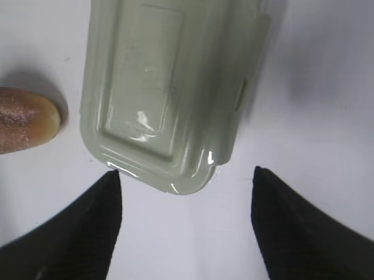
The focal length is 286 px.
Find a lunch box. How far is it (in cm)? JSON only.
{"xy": [170, 87], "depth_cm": 16.0}
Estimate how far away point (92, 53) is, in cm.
17.8
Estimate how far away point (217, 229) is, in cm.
23.5
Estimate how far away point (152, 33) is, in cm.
15.9
